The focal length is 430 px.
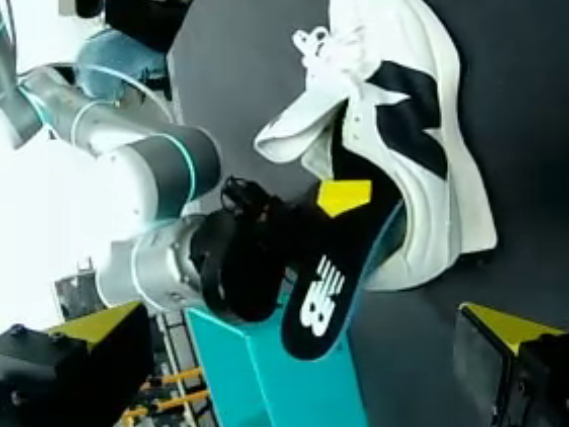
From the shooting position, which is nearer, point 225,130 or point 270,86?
point 270,86

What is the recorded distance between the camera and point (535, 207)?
0.949ft

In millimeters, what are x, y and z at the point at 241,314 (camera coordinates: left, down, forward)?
(35, 85, 348)

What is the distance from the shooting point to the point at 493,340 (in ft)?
0.268

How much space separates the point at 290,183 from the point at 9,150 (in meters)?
3.026

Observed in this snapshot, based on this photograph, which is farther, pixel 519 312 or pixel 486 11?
pixel 519 312

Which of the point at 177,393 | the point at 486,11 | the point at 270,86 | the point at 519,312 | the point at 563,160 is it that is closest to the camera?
the point at 563,160

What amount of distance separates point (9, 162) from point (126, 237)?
2996 mm

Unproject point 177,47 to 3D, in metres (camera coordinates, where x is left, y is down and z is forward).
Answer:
(0.293, -0.437, 1.059)

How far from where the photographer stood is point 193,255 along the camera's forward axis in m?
0.402

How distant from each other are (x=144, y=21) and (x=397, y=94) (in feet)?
6.962

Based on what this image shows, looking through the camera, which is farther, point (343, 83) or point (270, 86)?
point (270, 86)

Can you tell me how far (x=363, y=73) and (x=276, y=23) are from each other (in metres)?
0.312

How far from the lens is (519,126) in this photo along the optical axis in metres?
0.287

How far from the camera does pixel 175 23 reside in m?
2.174

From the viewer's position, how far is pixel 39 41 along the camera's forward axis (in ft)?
9.552

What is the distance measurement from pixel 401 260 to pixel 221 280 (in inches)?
5.58

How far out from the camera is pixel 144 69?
2.275 m

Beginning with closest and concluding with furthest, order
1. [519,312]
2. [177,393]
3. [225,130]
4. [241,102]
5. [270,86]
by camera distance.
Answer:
1. [519,312]
2. [270,86]
3. [241,102]
4. [225,130]
5. [177,393]

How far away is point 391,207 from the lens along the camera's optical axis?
302 mm

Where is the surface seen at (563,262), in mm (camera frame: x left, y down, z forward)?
(-209, 44, 274)

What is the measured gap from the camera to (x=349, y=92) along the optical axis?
1.016ft

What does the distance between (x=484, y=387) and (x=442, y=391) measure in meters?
0.400
